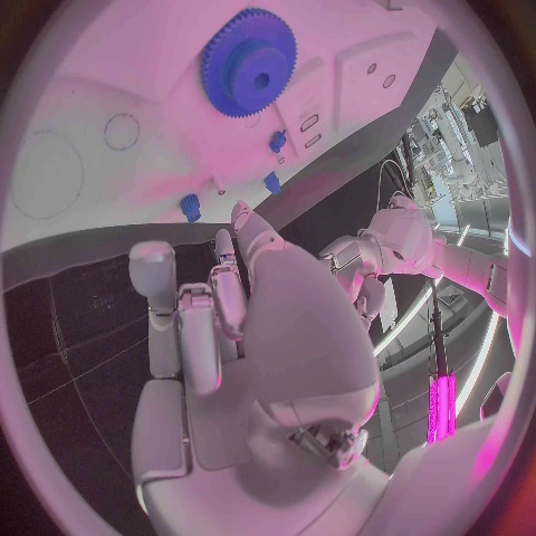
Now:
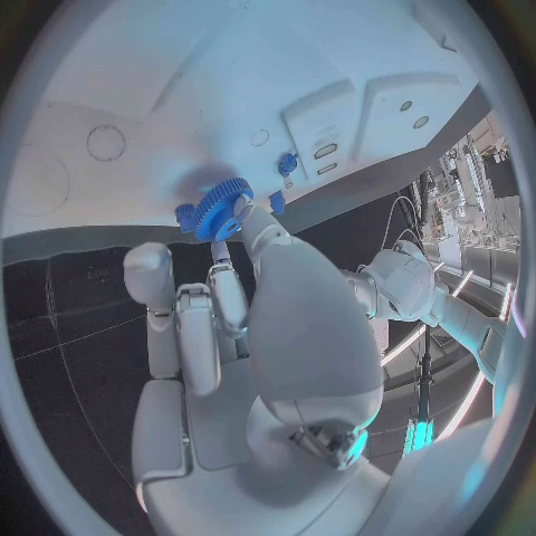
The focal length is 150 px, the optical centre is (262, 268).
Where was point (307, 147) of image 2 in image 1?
[293, 121]
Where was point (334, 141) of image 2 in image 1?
[315, 112]
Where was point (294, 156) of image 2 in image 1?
[283, 133]
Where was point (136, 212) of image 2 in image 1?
[144, 209]
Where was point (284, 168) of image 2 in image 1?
[275, 144]
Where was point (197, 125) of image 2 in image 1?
[201, 112]
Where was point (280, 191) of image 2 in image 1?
[274, 172]
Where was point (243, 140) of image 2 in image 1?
[239, 123]
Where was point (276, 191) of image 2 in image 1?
[270, 172]
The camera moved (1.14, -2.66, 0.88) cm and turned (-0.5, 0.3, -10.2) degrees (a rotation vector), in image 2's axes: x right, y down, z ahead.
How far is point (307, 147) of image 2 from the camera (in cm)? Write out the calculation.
Match in image 1: (293, 121)
Lens distortion: too large to triangulate
Estimated depth ≈ 11.3 cm
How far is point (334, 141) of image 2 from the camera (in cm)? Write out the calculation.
Match in image 1: (315, 112)
Lens distortion: too large to triangulate
Estimated depth ≈ 10.9 cm
